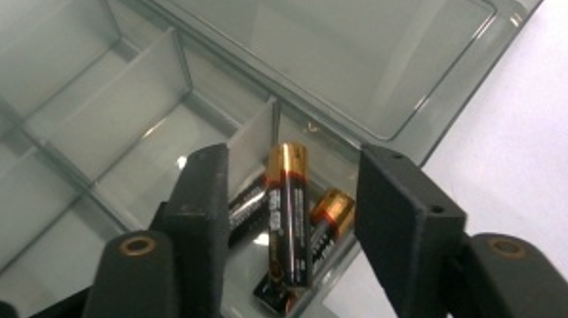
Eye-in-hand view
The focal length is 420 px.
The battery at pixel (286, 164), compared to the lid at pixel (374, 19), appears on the left side in the image.
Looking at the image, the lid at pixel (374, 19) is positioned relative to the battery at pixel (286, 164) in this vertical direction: up.
